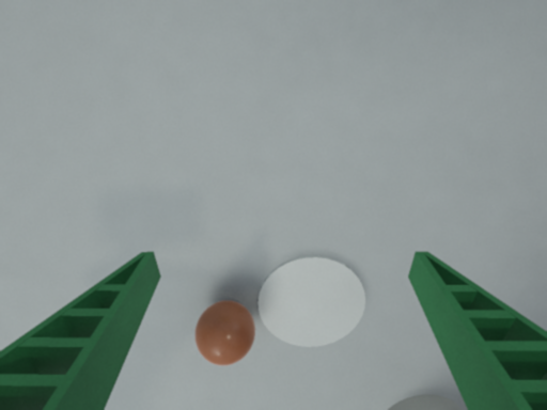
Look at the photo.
| which farther the coaster near column 311, row 300 vs the ball near column 224, row 332 | the coaster |
| pixel column 193, row 76 depth | 20.4cm |
| camera proximity pixel column 323, row 380 vs pixel column 434, row 251 | pixel column 434, row 251 |
| pixel column 37, row 317 z-depth | 27.1cm |
